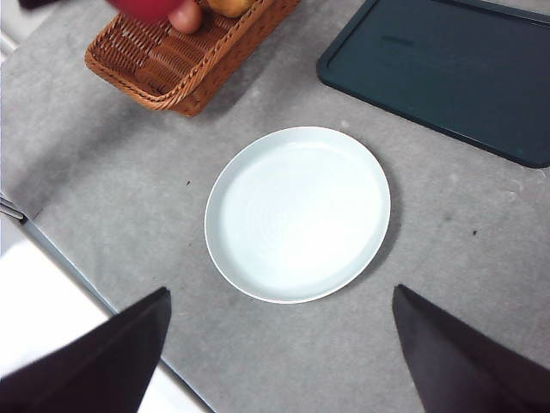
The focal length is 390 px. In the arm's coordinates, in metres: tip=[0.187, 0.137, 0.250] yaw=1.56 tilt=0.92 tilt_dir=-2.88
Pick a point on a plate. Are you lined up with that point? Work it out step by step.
Plate: at (297, 213)
Spot straight below the gripper: (372, 374)
Error right in the image ≈ -0.057 m
Error up in the image ≈ 0.147 m
Image right, in the arm's axes = (cos(yaw), sin(yaw)) = (cos(1.56), sin(1.56)) = (0.011, 1.000)
Image up, in the arm's axes = (-sin(yaw), cos(yaw)) = (-1.000, 0.011)
Move = error right × image right + error up × image up = -0.057 × (0.011, 1.000) + 0.147 × (-1.000, 0.011) = (-0.148, -0.055) m
New position = tip + move = (0.187, 0.137) + (-0.148, -0.055) = (0.039, 0.082) m
Length of the move = √((-0.148)² + (-0.055)²) = 0.158 m
Lined up (within 0.02 m)? 0.158 ≥ 0.02, so no
